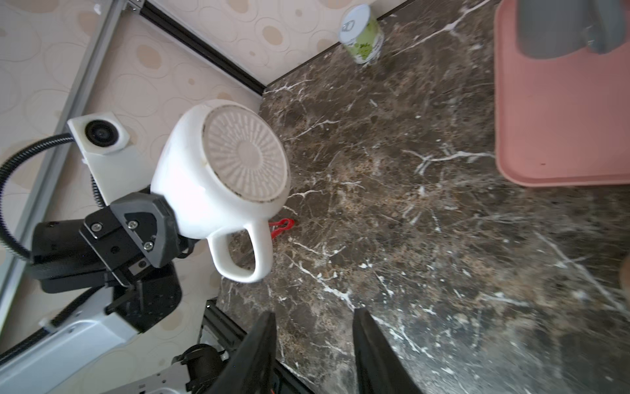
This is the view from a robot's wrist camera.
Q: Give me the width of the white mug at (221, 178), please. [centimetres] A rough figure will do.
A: 10 centimetres
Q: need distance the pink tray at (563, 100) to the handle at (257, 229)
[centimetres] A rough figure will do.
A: 36 centimetres
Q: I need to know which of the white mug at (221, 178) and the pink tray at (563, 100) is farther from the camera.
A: The pink tray
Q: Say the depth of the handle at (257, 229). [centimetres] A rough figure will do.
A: 16 centimetres
